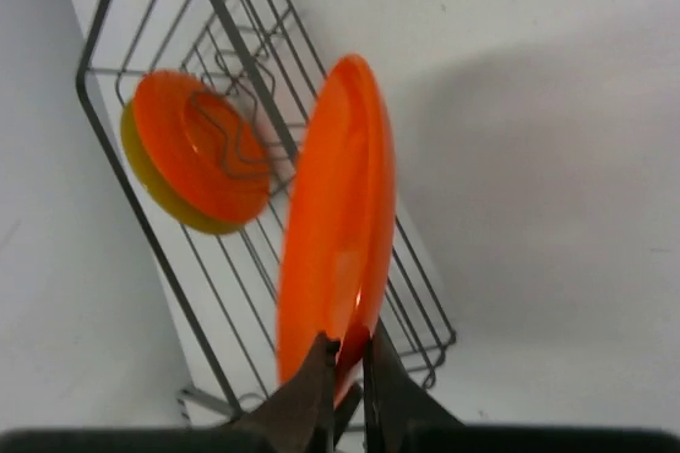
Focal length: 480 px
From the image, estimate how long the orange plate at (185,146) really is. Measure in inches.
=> 5.5 inches
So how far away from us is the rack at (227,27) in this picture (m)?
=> 0.315 metres
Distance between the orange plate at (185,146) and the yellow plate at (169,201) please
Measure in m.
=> 0.047 metres
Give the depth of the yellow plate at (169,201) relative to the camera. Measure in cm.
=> 38.9 centimetres
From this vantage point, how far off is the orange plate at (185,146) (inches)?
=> 15.0 inches
